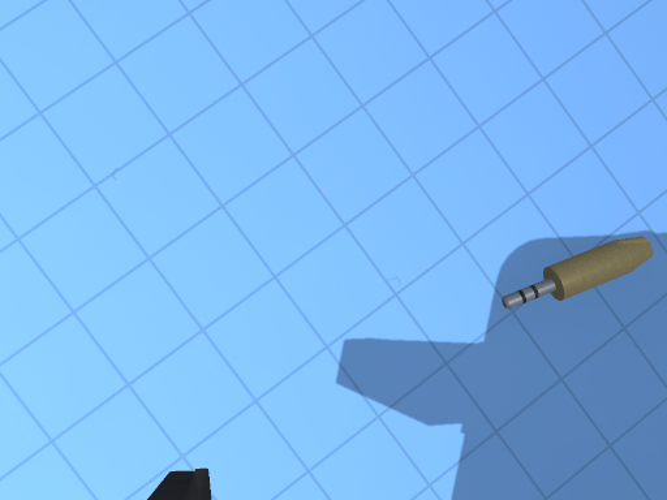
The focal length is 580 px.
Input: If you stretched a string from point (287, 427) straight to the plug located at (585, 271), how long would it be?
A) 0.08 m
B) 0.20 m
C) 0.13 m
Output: A
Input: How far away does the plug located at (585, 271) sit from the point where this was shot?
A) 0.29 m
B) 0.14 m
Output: B
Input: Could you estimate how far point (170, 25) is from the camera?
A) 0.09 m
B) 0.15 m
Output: B
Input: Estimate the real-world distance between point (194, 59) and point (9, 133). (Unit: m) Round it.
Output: 0.05 m.
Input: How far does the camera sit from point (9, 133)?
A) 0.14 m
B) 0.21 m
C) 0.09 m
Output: A
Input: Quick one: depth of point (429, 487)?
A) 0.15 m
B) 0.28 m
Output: A
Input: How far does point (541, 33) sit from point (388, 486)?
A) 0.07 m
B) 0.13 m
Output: B
